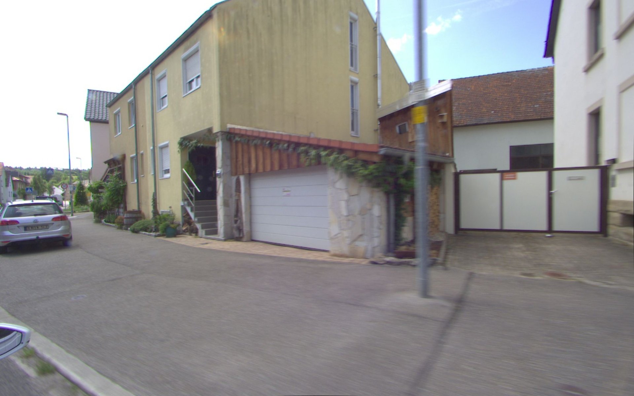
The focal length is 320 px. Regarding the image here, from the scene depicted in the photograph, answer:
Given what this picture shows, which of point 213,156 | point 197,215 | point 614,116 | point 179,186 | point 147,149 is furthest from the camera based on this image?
point 147,149

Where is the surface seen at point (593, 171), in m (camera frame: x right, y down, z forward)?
(6.87, -0.77, 8.06)

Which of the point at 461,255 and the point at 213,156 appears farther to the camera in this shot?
the point at 213,156

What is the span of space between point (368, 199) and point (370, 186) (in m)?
0.27

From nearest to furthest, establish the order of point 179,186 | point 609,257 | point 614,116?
point 609,257, point 614,116, point 179,186

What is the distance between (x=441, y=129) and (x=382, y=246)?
602cm

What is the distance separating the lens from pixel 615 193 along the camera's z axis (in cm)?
771

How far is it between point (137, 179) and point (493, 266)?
16.7 meters

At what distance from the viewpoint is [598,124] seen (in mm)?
9199

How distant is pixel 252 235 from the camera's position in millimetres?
9888

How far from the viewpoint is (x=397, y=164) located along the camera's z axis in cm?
668

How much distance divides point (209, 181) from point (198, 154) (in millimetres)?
1084

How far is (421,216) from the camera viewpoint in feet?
27.2

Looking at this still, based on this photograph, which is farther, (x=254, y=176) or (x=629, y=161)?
(x=254, y=176)

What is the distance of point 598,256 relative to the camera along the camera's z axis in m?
6.42

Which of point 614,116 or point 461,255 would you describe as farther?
point 614,116

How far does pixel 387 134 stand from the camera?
12497 mm

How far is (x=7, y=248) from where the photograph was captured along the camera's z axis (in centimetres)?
932

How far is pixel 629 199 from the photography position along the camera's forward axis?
7.00 meters

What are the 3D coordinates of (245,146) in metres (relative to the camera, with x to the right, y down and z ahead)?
(-2.10, -1.62, 9.48)

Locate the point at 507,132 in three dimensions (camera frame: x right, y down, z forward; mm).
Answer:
(13292, -4840, 22724)

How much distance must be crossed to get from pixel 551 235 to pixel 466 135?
16.9 m

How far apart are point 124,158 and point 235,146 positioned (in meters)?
11.0
